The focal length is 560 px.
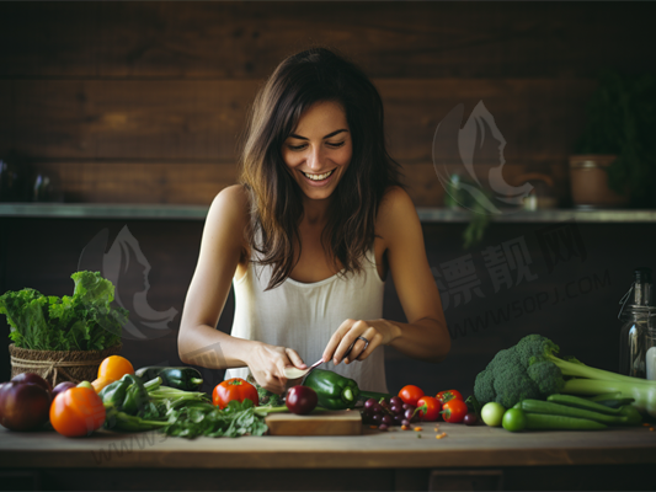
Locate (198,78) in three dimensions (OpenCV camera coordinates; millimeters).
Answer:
(-591, -770, 2589)

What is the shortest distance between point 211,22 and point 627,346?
219 cm

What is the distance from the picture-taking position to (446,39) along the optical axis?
2581 millimetres

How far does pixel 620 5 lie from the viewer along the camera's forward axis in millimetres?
2566

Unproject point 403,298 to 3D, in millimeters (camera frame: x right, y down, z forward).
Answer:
(228, 158, 1699)

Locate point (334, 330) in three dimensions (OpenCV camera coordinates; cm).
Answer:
(2, 24, 163)

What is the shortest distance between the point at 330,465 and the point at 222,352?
0.54 meters

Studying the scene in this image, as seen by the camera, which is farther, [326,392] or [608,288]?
[608,288]

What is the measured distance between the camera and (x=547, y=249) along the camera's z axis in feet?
8.70

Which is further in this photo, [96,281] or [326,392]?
[96,281]

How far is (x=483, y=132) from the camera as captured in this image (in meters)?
2.62

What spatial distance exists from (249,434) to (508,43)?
2.23 m

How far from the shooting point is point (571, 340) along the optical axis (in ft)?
8.76

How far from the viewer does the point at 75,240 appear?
2.66m

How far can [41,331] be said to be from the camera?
1.32 m

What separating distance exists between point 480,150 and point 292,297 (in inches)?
56.1

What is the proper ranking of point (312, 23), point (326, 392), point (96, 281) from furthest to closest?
point (312, 23)
point (96, 281)
point (326, 392)

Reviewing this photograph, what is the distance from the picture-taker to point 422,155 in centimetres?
261

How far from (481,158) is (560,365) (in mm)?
1605

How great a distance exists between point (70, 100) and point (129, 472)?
6.99ft

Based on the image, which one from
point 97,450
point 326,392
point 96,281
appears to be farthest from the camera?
point 96,281

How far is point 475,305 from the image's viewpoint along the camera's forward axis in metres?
2.69

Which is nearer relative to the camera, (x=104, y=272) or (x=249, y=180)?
(x=249, y=180)
